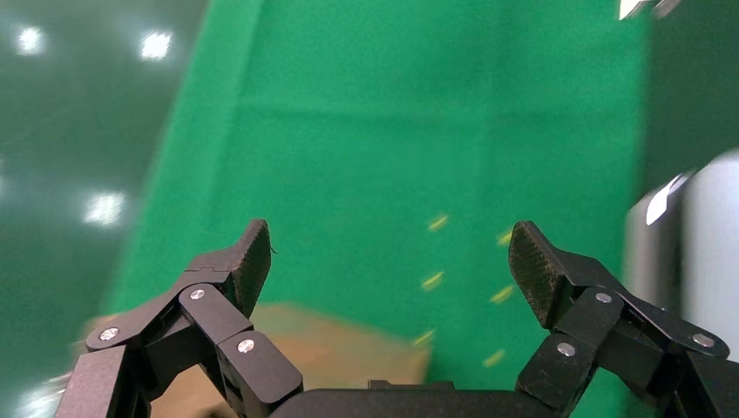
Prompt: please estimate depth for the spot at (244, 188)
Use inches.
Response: 17.9

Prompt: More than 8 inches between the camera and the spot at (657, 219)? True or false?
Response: True.

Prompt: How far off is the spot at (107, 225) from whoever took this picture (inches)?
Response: 18.3

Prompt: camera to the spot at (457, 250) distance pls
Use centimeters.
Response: 41.3

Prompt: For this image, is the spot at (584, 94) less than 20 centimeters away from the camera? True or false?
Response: False.

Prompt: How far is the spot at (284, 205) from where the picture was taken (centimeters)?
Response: 44.6

